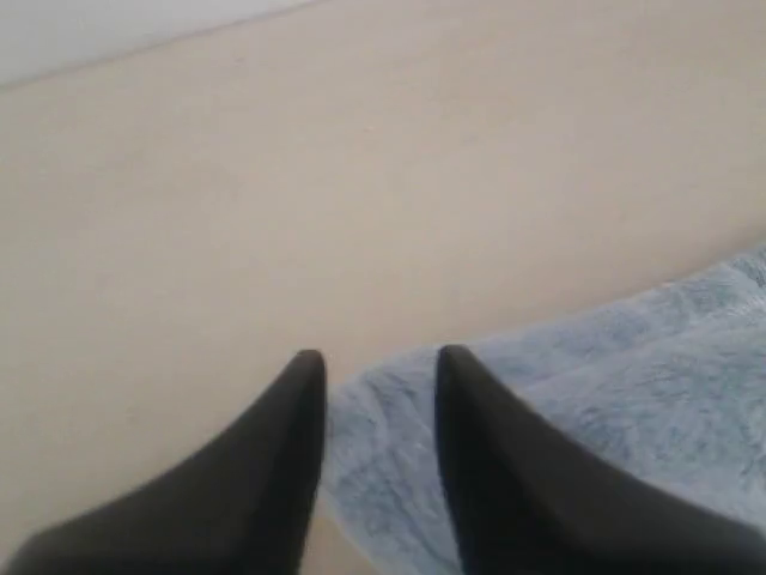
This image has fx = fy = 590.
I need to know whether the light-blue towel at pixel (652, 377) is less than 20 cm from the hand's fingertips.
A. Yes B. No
A

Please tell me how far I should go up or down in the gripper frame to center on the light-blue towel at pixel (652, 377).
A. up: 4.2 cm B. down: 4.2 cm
B

